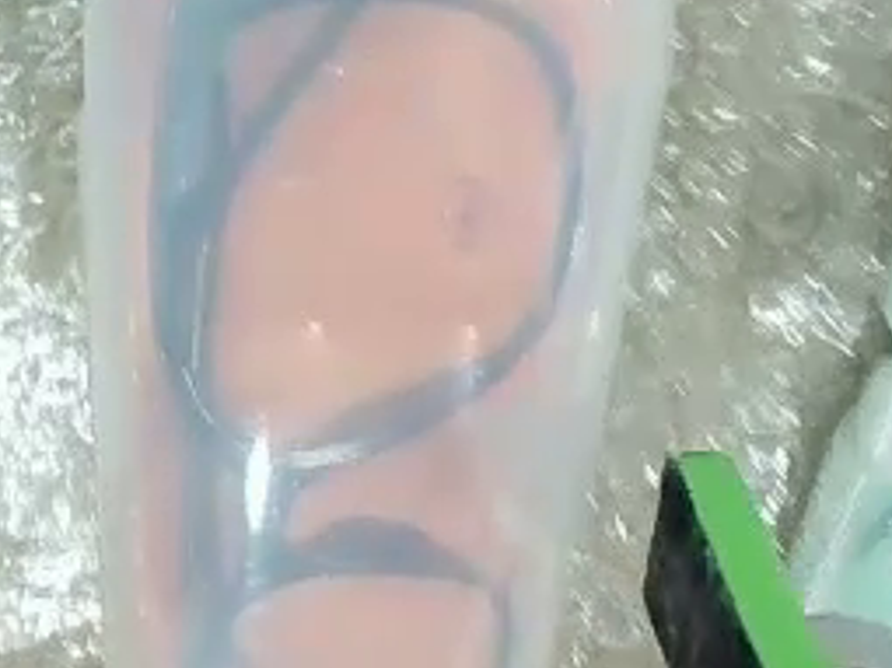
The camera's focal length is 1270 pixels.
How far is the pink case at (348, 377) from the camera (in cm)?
17.3
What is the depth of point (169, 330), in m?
0.167
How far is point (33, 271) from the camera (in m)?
0.164
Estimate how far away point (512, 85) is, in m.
0.152
